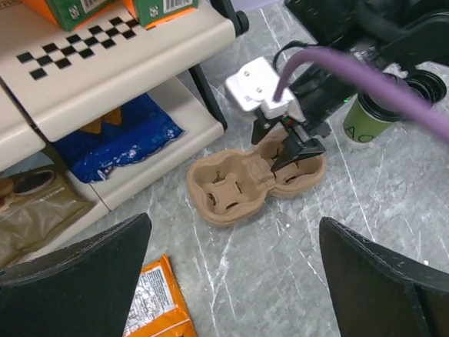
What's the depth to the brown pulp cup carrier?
That's 0.490m.
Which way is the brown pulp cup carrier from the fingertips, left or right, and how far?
Probably 0.019m left.
